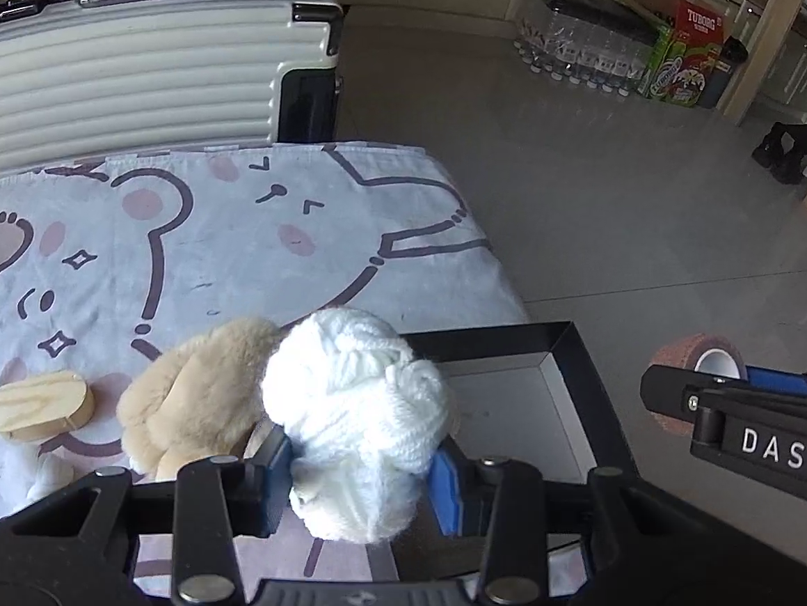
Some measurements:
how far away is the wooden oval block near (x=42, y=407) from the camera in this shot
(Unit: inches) ~13.7 inches.
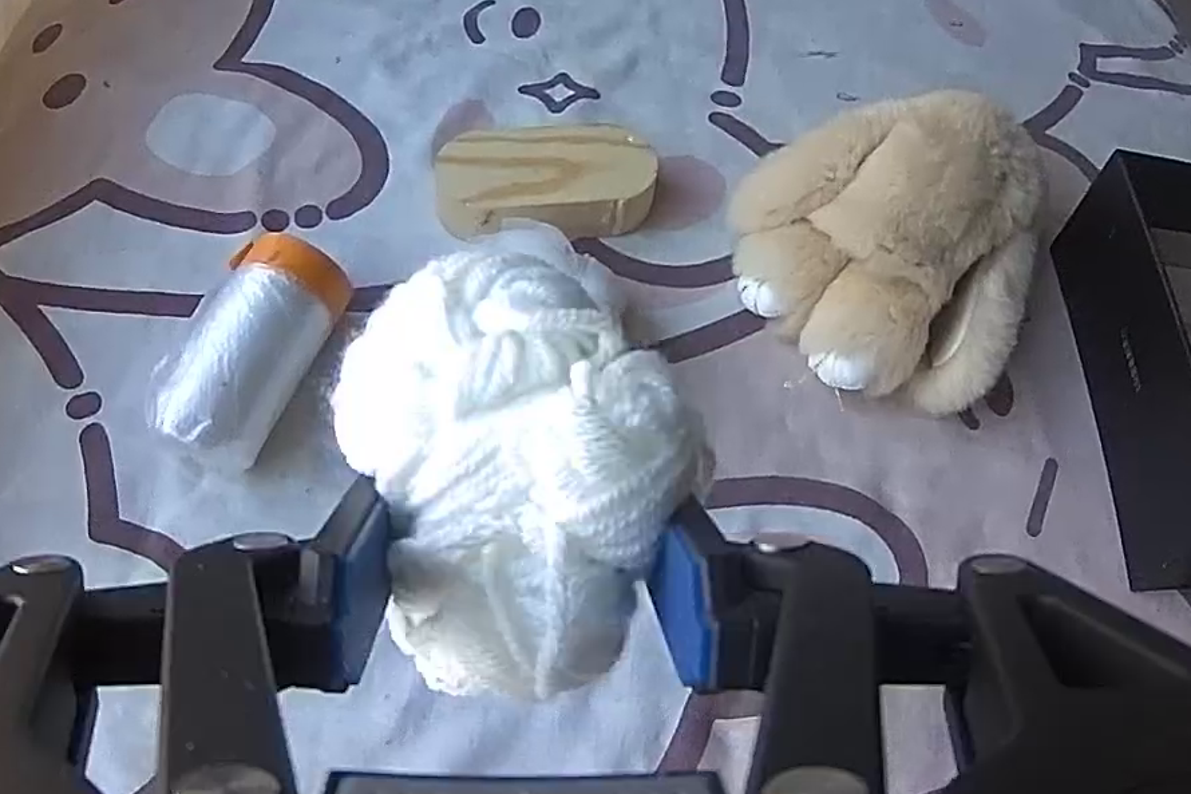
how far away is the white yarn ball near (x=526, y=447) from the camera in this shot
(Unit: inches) ~5.2 inches.
